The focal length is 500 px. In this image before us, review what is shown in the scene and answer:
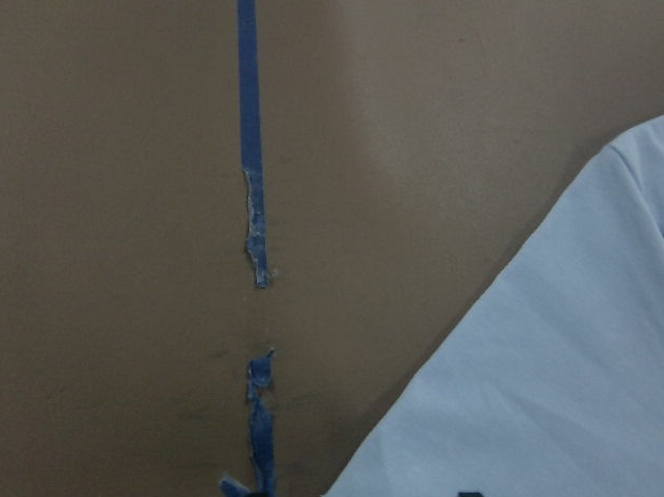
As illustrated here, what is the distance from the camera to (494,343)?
213mm

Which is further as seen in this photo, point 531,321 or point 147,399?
point 531,321

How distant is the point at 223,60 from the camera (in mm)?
264

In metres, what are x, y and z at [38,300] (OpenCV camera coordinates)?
(-0.122, 0.022, 0.206)

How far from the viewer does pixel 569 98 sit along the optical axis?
0.273 meters

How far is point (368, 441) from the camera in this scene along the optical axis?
0.627 feet

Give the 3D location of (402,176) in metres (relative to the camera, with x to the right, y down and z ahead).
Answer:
(0.035, -0.036, 0.244)

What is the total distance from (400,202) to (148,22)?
0.170m

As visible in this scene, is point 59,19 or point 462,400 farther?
point 59,19

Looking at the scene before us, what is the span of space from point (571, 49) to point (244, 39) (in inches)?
7.39

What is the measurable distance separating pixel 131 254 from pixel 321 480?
12.3 centimetres

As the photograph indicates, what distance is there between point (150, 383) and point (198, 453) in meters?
0.034

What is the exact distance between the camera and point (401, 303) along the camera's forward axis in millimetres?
218

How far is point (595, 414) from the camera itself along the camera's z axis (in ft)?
0.670

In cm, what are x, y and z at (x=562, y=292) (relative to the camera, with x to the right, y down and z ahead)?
(10.4, 2.0, 22.6)

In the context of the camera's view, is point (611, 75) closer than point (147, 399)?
No

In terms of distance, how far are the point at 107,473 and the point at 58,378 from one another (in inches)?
1.66

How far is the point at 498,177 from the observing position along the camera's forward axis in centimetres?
24.9

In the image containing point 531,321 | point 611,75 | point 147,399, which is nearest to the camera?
point 147,399

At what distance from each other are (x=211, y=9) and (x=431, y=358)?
0.222 meters

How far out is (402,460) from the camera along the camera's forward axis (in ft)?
0.626

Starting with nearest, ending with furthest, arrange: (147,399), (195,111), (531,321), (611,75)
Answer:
(147,399) < (531,321) < (195,111) < (611,75)

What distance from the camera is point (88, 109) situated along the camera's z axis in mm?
245
